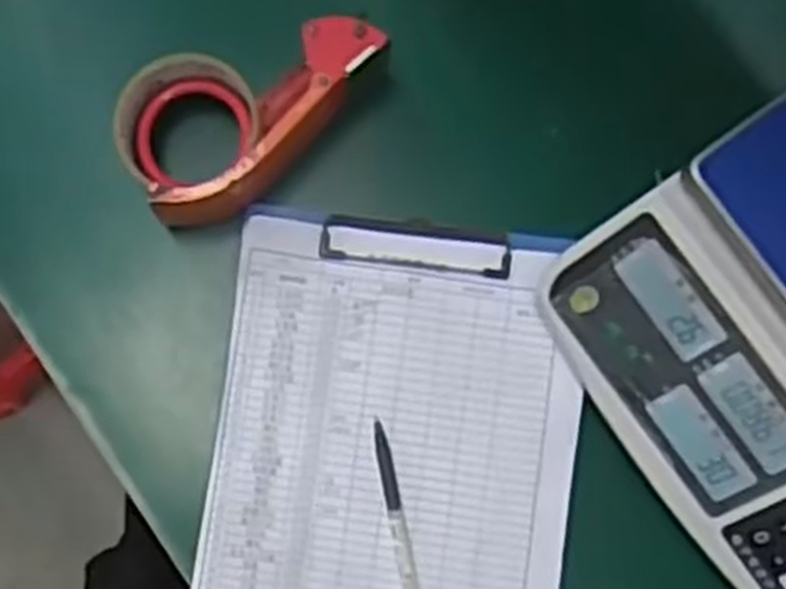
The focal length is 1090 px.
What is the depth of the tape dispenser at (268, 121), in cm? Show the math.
Edges: (114, 113), (388, 44)
Physical size ~ 16.8 cm
Size in pixels = sqrt((388 - 114)**2 + (113 - 44)**2) = 283 px
Depth = focal length * physical size / size in pixels = 1090 * 16.8 / 283 = 64.7 cm
